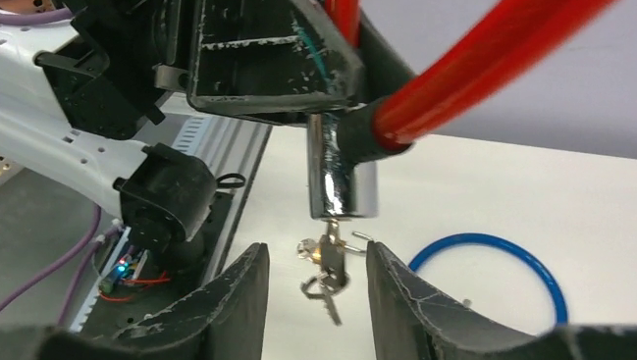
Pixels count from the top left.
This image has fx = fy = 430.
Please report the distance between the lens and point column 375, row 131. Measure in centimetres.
From the viewpoint of this photo, point column 375, row 131 is 11.9cm away.
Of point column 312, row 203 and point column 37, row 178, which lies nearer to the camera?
Between point column 312, row 203 and point column 37, row 178, the one closer to the camera is point column 312, row 203.
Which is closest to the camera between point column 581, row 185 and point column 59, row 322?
Of point column 59, row 322 and point column 581, row 185, the one nearer the lens is point column 59, row 322.
